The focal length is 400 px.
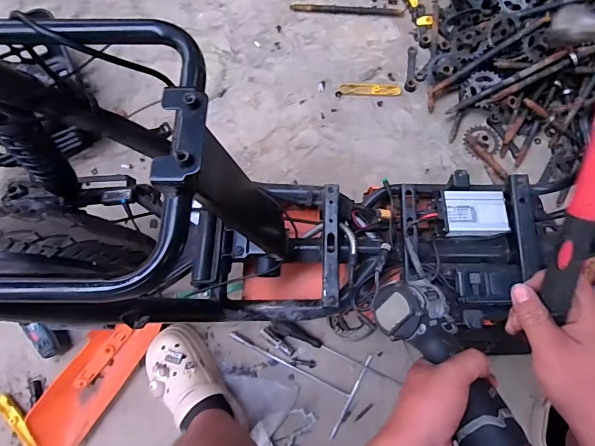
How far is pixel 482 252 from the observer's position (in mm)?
596

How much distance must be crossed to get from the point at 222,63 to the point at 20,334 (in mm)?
753

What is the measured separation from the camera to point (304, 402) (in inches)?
31.79

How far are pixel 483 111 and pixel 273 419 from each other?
83.4 centimetres

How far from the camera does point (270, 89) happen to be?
1001 mm

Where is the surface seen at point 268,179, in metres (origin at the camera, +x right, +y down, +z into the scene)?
(-0.066, -0.103, 0.941)

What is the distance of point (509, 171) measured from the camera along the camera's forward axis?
35.19 inches

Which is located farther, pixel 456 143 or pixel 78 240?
pixel 456 143

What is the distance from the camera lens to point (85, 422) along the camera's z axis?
81.5 cm

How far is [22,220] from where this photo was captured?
0.553 m

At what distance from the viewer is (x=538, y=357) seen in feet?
1.032

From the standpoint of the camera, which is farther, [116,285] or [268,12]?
[268,12]

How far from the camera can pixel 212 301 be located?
567 millimetres

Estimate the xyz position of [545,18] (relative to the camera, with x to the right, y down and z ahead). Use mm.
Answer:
(575, -475, 866)

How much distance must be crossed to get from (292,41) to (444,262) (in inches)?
28.47

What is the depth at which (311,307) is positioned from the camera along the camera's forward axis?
586mm

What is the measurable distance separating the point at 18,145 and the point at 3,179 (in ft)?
1.843

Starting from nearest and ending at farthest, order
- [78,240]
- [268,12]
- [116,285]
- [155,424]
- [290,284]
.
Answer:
[116,285] → [78,240] → [290,284] → [155,424] → [268,12]

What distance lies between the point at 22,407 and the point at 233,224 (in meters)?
0.719

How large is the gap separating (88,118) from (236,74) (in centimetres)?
62.2

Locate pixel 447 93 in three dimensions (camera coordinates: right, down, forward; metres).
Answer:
(0.380, -0.326, 0.966)

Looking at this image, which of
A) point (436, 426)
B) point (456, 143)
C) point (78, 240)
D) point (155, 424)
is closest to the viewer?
point (436, 426)

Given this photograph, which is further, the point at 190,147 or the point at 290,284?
the point at 290,284
